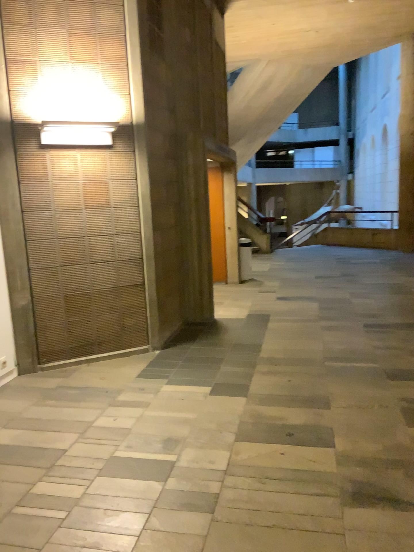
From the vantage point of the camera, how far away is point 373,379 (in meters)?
3.67

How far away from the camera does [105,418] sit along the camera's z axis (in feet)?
10.5

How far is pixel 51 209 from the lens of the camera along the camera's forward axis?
408 centimetres

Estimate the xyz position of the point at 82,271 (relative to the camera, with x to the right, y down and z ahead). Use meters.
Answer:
(-1.15, 0.02, 4.26)

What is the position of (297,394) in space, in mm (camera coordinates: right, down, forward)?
(686, 934, 3443)

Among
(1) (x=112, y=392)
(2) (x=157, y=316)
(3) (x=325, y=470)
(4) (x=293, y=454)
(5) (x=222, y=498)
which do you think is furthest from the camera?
(2) (x=157, y=316)

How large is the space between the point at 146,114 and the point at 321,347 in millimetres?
2837

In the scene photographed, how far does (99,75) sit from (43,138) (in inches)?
31.2

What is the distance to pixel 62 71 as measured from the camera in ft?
13.0

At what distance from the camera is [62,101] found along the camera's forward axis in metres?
4.00

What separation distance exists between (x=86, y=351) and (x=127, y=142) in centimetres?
201

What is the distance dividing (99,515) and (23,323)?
7.52 ft

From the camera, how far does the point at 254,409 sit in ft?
10.6

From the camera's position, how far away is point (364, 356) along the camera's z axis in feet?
13.7

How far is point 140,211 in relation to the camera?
438 centimetres

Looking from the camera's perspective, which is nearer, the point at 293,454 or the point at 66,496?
the point at 66,496

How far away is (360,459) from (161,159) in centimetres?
345

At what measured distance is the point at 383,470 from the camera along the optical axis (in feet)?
8.12

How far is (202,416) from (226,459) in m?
0.56

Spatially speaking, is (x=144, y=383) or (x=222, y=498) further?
(x=144, y=383)

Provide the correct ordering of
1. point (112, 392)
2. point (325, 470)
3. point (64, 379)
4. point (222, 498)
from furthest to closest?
point (64, 379), point (112, 392), point (325, 470), point (222, 498)

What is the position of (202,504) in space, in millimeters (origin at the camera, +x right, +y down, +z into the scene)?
(-17, 1156, 2264)

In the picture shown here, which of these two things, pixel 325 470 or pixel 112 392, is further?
pixel 112 392
